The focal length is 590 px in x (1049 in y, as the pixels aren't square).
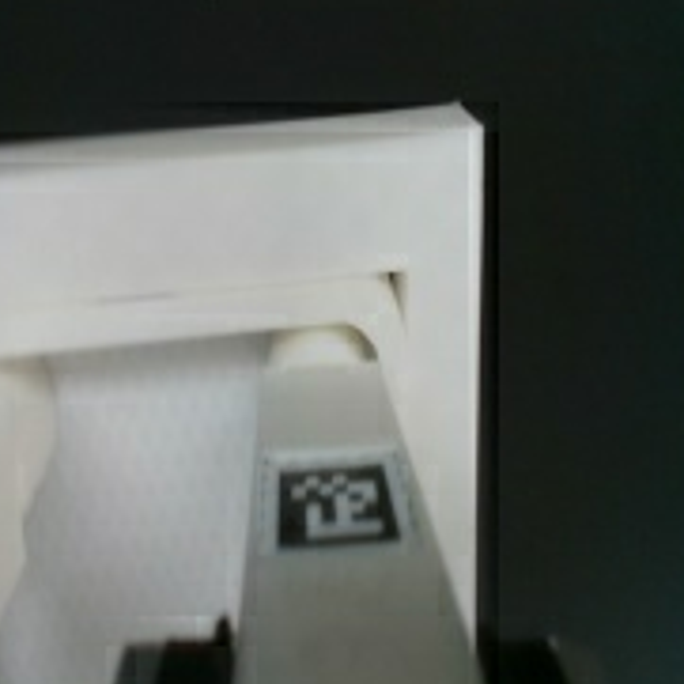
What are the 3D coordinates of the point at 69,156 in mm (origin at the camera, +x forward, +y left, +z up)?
(164, 75, 29)

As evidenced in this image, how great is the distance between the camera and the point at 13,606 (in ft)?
0.672

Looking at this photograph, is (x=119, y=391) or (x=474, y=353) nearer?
(x=474, y=353)

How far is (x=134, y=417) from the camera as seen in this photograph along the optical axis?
0.194 meters

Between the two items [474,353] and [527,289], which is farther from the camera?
[527,289]

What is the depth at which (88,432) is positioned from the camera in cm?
19.5

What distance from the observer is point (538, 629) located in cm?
22.1

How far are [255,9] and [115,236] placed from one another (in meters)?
0.056

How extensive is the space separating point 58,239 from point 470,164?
0.110 meters

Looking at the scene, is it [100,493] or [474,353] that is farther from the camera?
[100,493]

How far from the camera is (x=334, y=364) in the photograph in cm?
16.5

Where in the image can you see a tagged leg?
(342, 519)

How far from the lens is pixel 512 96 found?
0.186m

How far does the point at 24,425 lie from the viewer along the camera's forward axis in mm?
171

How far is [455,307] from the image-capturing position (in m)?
0.166

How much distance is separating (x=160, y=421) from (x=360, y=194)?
8.3cm

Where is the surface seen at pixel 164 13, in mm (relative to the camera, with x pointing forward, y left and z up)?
(176, 52, 54)

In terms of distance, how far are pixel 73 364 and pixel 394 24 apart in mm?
117
